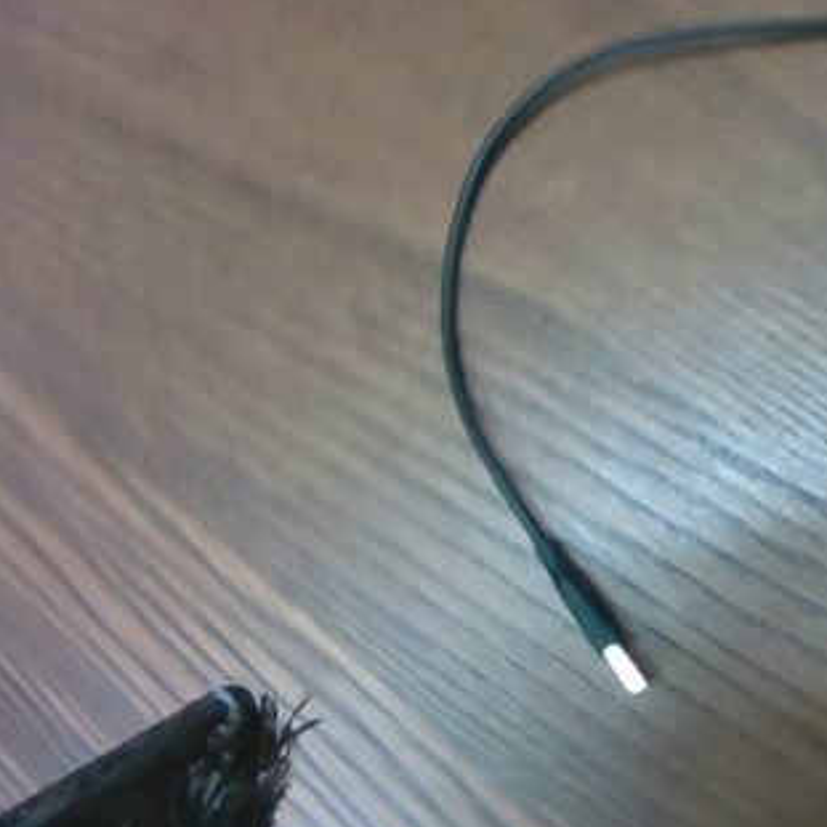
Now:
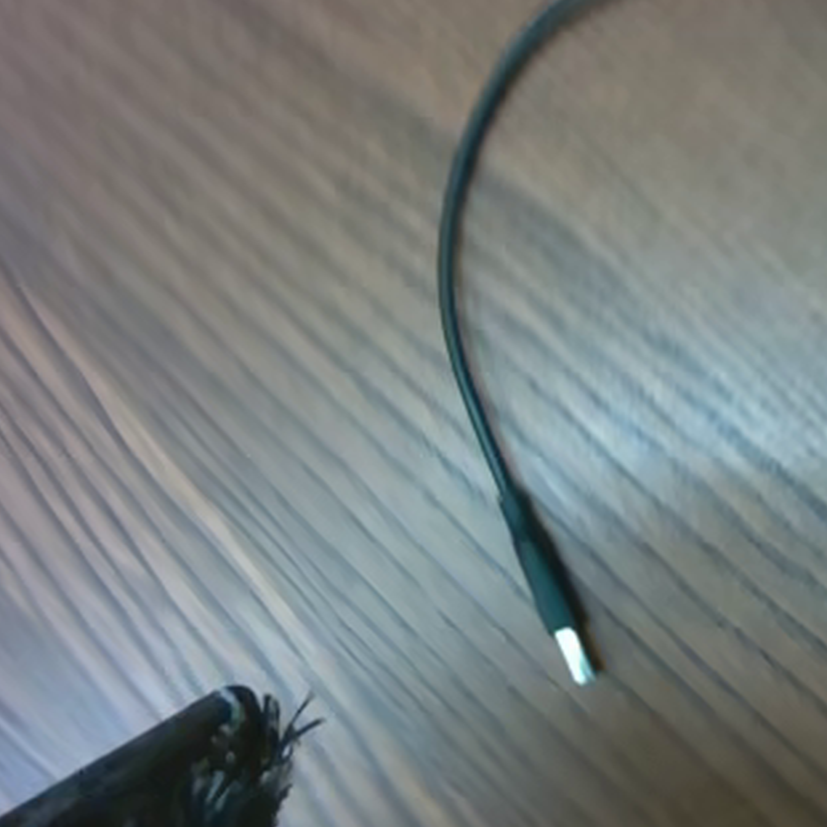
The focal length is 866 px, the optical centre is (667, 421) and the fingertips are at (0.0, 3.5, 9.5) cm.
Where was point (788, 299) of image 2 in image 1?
[747, 327]
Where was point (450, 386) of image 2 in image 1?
[474, 461]
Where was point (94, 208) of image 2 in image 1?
[153, 378]
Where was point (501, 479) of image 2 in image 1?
[533, 532]
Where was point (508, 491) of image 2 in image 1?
[541, 540]
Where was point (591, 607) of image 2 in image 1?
[633, 626]
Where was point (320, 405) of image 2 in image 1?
[370, 503]
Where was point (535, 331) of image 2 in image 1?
[537, 399]
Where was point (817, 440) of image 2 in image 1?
[796, 442]
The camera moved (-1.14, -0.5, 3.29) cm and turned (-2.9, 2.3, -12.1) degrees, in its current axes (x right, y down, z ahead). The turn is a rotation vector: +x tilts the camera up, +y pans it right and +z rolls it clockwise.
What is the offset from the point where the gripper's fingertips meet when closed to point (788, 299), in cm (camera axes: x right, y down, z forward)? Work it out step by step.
Same point in image 1: (747, 327)
Lens distortion: small
With the camera's turn undone = (747, 327) rotated by (2.9, -2.3, 12.1) degrees = (735, 298)
Shift in x = 735 - 788 = -53 px
Pixels from centre = 735 - 667 = 68 px
Depth = (focal length * move right - pixels from centre * move ahead) / shift = (866 * (-1.14) - 68 * 3.29) / (-53) = (-987.24 - 223.72) / (-53) = -1210.96 / (-53) = 22.8 cm
Right of the camera = (x - centre x) * depth / focal length = (788 - 667) * 22.8 / 866 = 3.2 cm
Down from the camera = (y - centre y) * depth / focal length = (299 - 421) * 22.8 / 866 = -3.2 cm
From the fingertips = (right, down, depth) - fingertips = (3.2, -3.2, 22.8) - (0.0, 3.5, 9.5) = (3.2, -6.7, 13.3) cm
Between the fingers? no
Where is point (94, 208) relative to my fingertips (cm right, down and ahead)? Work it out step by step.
Same point in image 1: (153, 378)
Lens distortion: small
With the camera's turn undone = (153, 378) rotated by (2.9, -2.3, 12.1) degrees = (127, 218)
Shift in x = 127 - 94 = 33 px
Pixels from centre = 127 - 667 = -540 px
Depth = (focal length * move right - pixels from centre * move ahead) / shift = (866 * (-1.14) - (-540) * 3.29) / 33 = (-987.24 - (-1776.6)) / 33 = 789.36 / 33 = 23.9 cm
Right of the camera ≈ -16.0 cm
Down from the camera ≈ -6.0 cm
From the fingertips = (right, down, depth) - fingertips = (-16.0, -6.0, 23.9) - (0.0, 3.5, 9.5) = (-16.0, -9.5, 14.4) cm
Between the fingers? no
